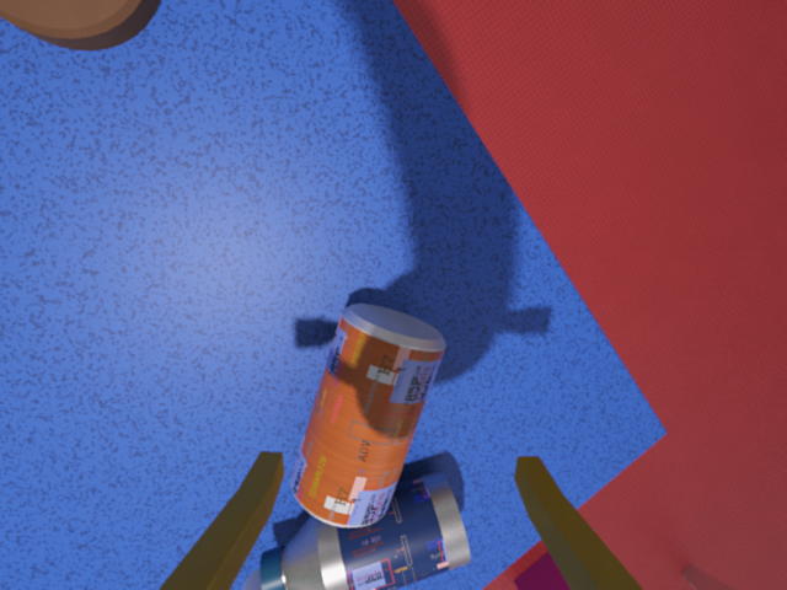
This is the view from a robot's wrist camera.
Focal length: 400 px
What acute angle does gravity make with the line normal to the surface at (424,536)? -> 33 degrees
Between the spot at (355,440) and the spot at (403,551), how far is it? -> 4 inches
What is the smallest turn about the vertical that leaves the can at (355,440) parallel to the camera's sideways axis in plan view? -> 72 degrees
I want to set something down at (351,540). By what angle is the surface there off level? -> 54 degrees
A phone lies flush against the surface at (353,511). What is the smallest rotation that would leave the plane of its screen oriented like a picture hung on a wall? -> 87 degrees
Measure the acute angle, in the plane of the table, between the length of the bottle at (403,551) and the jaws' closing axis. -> 13 degrees
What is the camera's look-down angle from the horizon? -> 72 degrees
